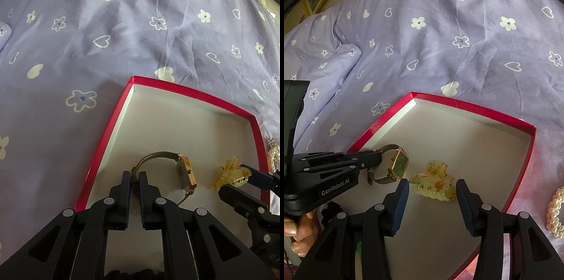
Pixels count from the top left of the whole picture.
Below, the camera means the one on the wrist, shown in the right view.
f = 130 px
Of the spot at pixel (x=476, y=109) and the spot at pixel (x=326, y=198), the one nearer the lens is the spot at pixel (x=326, y=198).
Comparing the spot at pixel (x=342, y=59) with the spot at pixel (x=355, y=153), the object at greater depth is the spot at pixel (x=342, y=59).
Comparing the spot at pixel (x=405, y=243) and the gold square watch located at (x=399, y=165), the smaller distance from the camera belongs to the spot at pixel (x=405, y=243).
The distance from the camera to the red-rimmed box located at (x=471, y=106) is 16 centimeters.
From the lens, the spot at pixel (x=419, y=244) is about 10 centimeters away.
The z-distance from the camera to the spot at pixel (x=510, y=70) is 19 centimeters.
The segment joining the spot at pixel (x=405, y=243) and the gold square watch located at (x=399, y=165) has a length of 9 centimeters.
